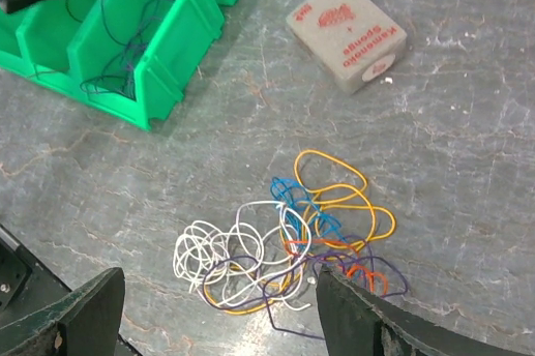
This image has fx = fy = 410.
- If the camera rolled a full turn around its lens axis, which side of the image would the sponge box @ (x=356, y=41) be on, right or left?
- Right
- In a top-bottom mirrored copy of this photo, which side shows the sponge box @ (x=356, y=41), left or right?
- Right
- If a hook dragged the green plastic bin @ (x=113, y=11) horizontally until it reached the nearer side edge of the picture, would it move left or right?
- Left
